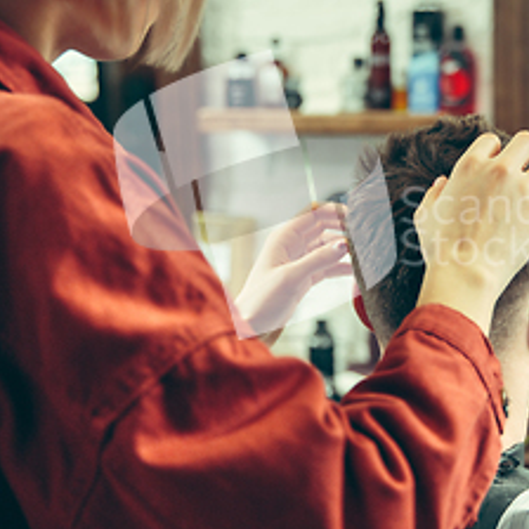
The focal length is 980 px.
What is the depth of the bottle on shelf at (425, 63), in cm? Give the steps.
Edge pixels: (422, 22), (422, 114)
Real size: about 24.2 cm
Apparent size = 114 - 22 = 92 px
Distance from the camera = focal length * real size / apparent size = 980 * 24.2 / 92 = 257.8 cm
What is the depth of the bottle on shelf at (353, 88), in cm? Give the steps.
Edge pixels: (356, 57), (352, 112)
Real size: about 15.1 cm
Apparent size = sqrt((356 - 352)^2 + (112 - 57)^2) = 55 px
Distance from the camera = focal length * real size / apparent size = 980 * 15.1 / 55 = 269.1 cm
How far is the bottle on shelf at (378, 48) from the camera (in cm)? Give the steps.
Edge pixels: (379, 0), (379, 109)
Real size: about 29.8 cm
Apparent size = 109 - 0 = 109 px
Distance from the camera = focal length * real size / apparent size = 980 * 29.8 / 109 = 267.9 cm
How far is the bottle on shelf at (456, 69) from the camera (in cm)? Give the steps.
Edge pixels: (457, 24), (457, 115)
Real size: about 24.1 cm
Apparent size = 115 - 24 = 91 px
Distance from the camera = focal length * real size / apparent size = 980 * 24.1 / 91 = 259.5 cm
